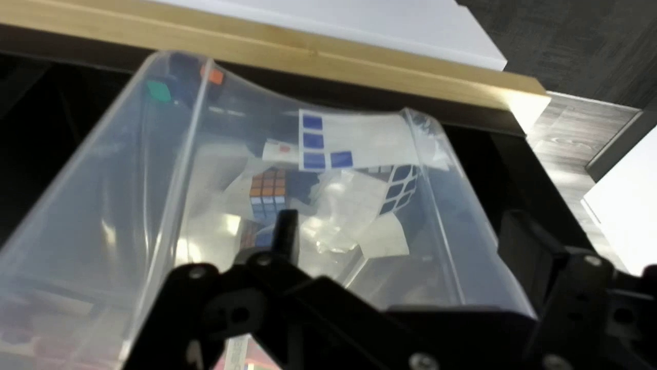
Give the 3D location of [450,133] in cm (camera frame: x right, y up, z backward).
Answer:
(10.2, 4.5, -32.2)

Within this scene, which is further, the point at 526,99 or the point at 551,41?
the point at 551,41

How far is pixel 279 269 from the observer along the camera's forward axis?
0.111m

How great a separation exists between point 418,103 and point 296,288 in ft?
0.870

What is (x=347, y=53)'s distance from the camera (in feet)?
1.032

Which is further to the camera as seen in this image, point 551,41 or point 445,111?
point 551,41

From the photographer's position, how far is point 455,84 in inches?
12.99

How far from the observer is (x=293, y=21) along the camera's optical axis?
0.338 meters

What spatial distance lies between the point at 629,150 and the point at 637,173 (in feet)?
0.365

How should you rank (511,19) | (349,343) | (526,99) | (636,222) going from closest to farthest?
(349,343) → (526,99) → (511,19) → (636,222)

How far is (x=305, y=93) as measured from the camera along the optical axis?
30.3cm

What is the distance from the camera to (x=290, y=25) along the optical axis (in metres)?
0.340

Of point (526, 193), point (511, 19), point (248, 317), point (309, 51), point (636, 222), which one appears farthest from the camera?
point (636, 222)

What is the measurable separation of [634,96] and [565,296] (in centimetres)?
177.6

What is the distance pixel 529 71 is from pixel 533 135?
322mm

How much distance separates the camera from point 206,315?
0.098 metres

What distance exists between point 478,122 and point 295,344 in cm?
28.2

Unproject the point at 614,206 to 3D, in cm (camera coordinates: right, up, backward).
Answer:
(117.8, -8.3, -156.9)

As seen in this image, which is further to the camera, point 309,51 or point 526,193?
point 309,51

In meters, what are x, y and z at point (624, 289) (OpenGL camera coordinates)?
(0.088, -0.031, -0.112)

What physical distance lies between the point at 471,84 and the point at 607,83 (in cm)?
141.3

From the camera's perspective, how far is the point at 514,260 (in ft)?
0.495

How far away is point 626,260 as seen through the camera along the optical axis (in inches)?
58.48
